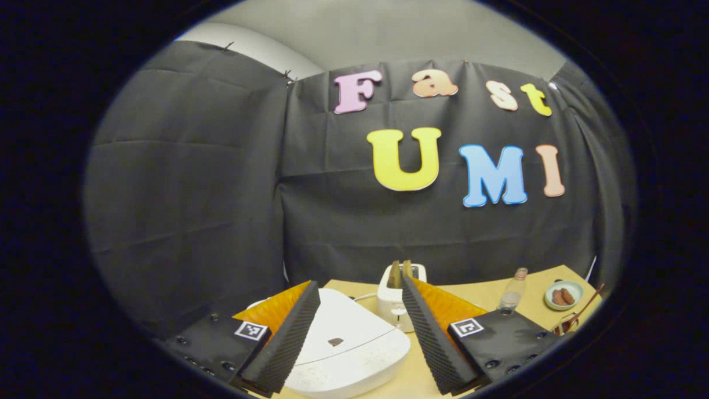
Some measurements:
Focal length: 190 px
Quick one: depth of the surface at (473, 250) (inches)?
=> 26.4 inches.
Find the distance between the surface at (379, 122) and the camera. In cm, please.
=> 85.0 centimetres.
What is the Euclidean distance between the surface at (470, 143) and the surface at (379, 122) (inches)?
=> 18.1 inches.
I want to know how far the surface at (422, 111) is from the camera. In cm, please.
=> 76.7 centimetres.
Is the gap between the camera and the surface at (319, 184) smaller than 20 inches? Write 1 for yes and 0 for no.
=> 0
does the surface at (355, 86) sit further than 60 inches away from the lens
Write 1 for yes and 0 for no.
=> 0
